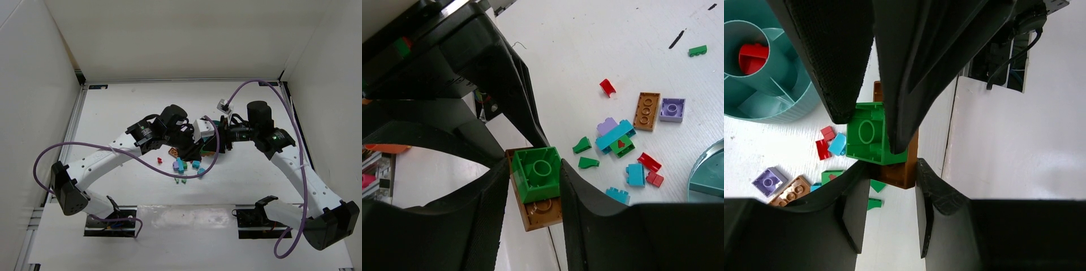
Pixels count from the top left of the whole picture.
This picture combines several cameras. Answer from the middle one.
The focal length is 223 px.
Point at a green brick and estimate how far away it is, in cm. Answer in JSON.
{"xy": [537, 172], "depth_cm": 15.7}
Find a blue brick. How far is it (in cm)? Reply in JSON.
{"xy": [635, 173], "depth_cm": 32.9}
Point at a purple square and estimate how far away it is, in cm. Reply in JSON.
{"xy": [671, 109], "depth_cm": 35.2}
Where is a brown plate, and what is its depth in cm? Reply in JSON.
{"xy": [646, 110], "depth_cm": 37.1}
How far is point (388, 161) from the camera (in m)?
0.743
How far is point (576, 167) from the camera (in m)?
0.411
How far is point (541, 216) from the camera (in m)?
0.148
